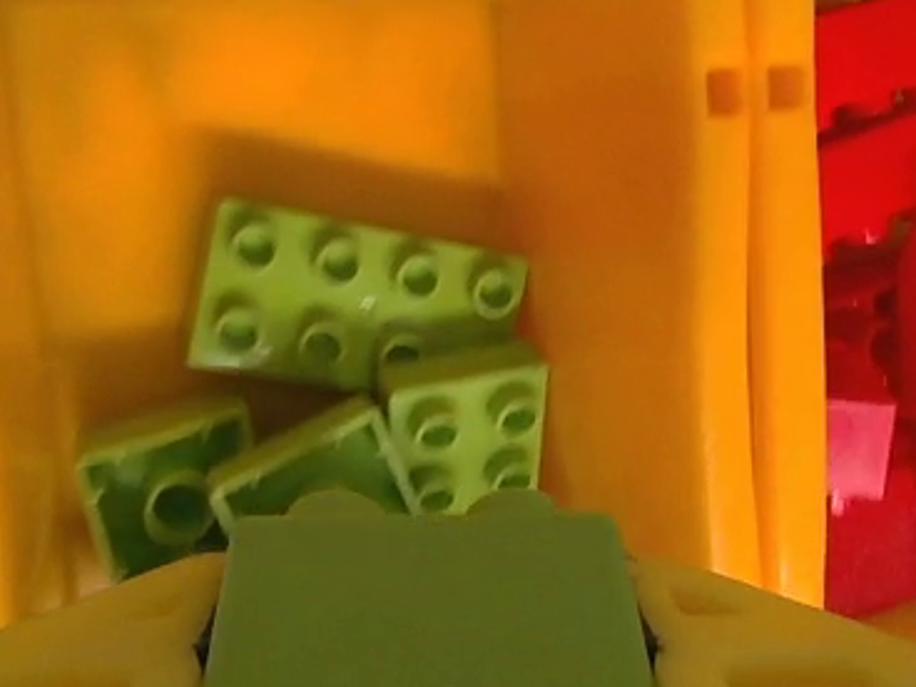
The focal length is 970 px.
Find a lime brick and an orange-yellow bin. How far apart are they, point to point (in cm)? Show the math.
Lime brick: pixel (421, 628), depth ≈ 7.3 cm
Orange-yellow bin: pixel (598, 98), depth ≈ 16.7 cm
Offset in the image plane ≈ 6.3 cm
Depth offset = 16.7 − 7.3 = 9.4 cm
Distance = √(offset in the image plane² + depth offset²) = √(6.3² + 9.4²) = 11.3 cm
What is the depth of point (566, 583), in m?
0.076
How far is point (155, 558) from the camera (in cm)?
17.9
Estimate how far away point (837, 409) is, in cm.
17.7
